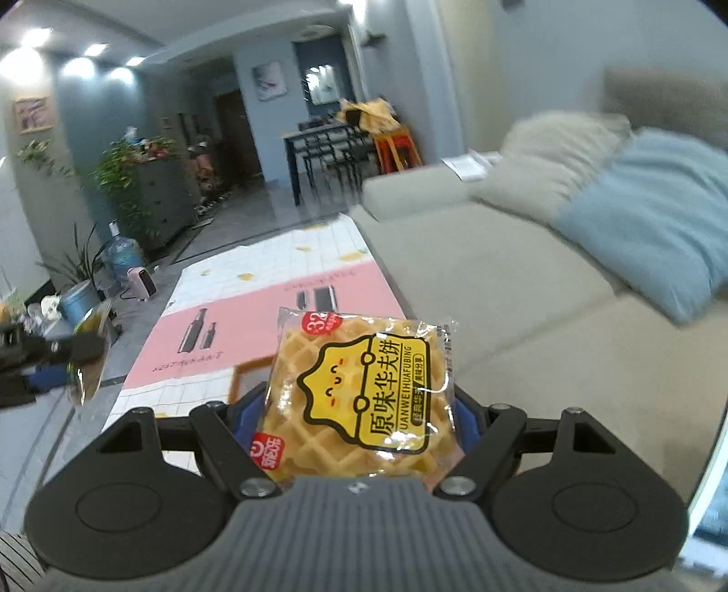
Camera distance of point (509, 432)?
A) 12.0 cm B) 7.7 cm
B
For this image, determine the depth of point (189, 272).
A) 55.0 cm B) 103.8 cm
B
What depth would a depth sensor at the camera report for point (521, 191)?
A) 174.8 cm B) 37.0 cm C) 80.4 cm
C
